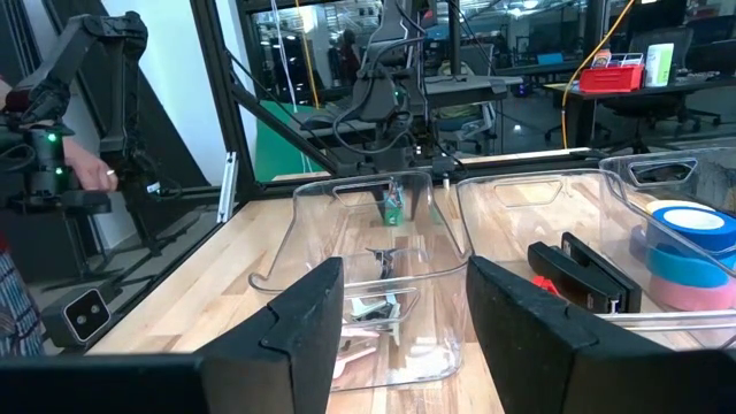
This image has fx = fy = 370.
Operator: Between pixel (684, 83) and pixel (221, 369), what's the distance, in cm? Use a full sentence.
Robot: The real-world distance between pixel (684, 83) and pixel (221, 369) is approximately 326.1 centimetres.
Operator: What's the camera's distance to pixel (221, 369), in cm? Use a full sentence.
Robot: Pixel (221, 369) lies at roughly 3.9 centimetres from the camera.
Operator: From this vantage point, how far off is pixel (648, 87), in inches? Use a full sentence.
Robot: Pixel (648, 87) lies at roughly 93.2 inches from the camera.
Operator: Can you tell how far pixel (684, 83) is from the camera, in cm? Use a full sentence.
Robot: The distance between the lens and pixel (684, 83) is 242.0 centimetres.
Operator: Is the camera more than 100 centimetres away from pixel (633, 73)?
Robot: yes
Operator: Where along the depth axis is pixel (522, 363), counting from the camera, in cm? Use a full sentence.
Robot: The camera sees pixel (522, 363) at a depth of 7.5 centimetres.
